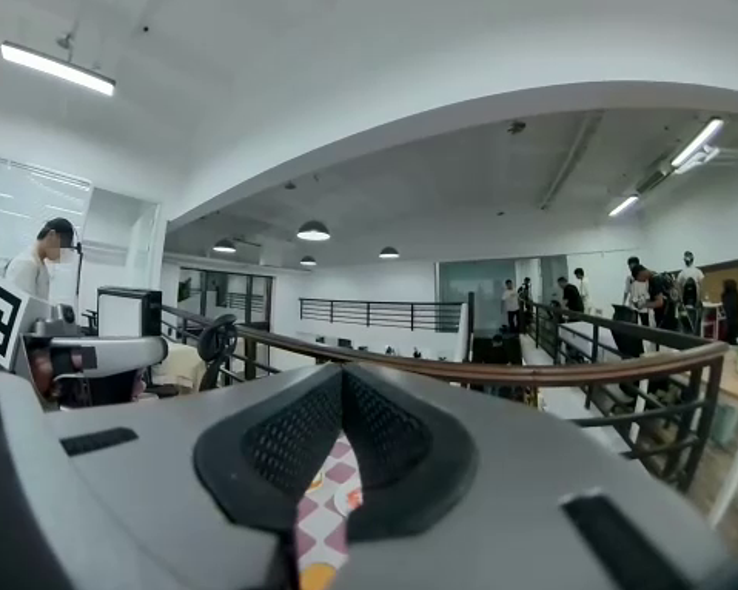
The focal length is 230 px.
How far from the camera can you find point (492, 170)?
350.9 centimetres

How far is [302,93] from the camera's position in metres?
1.306

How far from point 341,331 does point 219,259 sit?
4.360 meters

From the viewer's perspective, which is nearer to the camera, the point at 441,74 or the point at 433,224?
the point at 441,74

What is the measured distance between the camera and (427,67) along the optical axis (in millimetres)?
882

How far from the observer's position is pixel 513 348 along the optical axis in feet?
17.450

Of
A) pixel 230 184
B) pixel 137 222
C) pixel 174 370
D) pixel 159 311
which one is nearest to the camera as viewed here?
pixel 159 311

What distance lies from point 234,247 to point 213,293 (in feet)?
6.761

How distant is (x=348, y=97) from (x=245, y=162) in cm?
105.8

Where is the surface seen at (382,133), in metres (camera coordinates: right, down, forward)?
(0.095, -0.880, 1.072)

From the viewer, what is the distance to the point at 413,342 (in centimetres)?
669.0

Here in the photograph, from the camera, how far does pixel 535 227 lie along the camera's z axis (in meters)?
4.790

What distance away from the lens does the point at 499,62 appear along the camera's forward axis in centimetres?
71.2

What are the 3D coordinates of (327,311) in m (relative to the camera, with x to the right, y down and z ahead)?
(-1.409, 0.600, 7.854)

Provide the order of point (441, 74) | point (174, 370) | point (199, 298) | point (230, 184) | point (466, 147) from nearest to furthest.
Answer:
point (441, 74)
point (174, 370)
point (230, 184)
point (466, 147)
point (199, 298)

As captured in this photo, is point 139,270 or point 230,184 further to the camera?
point 139,270

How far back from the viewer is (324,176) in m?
3.867

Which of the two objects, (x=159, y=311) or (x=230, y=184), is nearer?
(x=159, y=311)

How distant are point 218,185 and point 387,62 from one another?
184.4cm

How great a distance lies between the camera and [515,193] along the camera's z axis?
13.879 feet

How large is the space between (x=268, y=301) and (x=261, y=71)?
264.50 inches

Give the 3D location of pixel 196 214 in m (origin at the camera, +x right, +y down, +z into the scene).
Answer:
(-2.082, -0.901, 2.205)

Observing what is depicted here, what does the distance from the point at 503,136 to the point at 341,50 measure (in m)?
2.655
